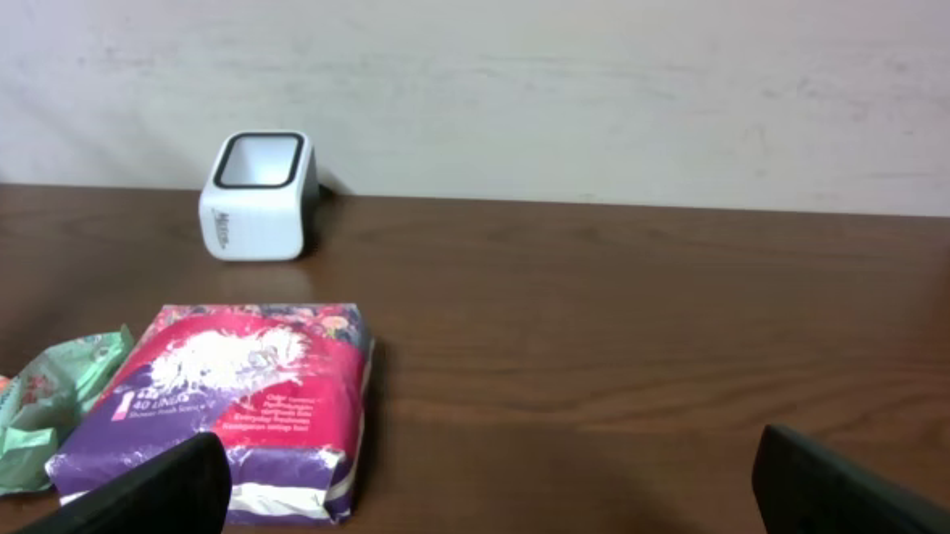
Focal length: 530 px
From the TCP, which is closer: the white barcode scanner or the teal packet? -> the teal packet
